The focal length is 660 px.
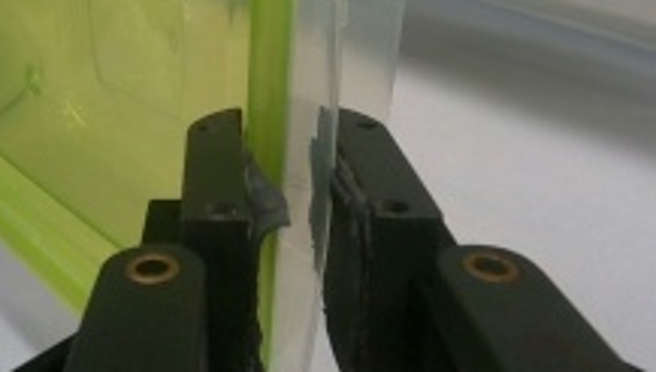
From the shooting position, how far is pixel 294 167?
0.09 meters

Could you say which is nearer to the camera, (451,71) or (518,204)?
(518,204)

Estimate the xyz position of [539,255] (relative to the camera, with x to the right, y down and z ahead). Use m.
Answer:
(0.069, 0.023, 0.236)

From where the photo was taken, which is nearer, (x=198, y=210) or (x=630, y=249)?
(x=198, y=210)

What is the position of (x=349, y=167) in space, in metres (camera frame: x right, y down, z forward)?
(0.002, -0.003, 0.088)

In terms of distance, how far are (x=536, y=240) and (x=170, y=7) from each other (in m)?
0.16

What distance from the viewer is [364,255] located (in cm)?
7.8

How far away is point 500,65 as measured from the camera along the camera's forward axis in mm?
279

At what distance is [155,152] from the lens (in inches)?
6.38

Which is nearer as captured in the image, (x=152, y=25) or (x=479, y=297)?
(x=479, y=297)

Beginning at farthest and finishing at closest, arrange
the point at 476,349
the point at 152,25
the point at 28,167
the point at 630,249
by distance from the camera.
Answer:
the point at 630,249, the point at 28,167, the point at 152,25, the point at 476,349

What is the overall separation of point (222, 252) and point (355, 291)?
17mm

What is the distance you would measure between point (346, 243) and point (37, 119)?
130 millimetres

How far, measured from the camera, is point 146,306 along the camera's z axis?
6.2 cm

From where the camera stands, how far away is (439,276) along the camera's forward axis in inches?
2.86

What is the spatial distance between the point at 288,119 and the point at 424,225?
23 millimetres

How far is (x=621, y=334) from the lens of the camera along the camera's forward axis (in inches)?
8.62

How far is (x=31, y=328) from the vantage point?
0.27 meters

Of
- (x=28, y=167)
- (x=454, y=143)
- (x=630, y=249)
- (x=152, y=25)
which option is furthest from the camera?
(x=454, y=143)

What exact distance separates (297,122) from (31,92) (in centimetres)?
12.1

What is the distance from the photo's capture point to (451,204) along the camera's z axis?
25.3cm

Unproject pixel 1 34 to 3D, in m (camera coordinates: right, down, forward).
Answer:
(-0.091, -0.042, 0.170)

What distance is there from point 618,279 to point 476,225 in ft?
0.15
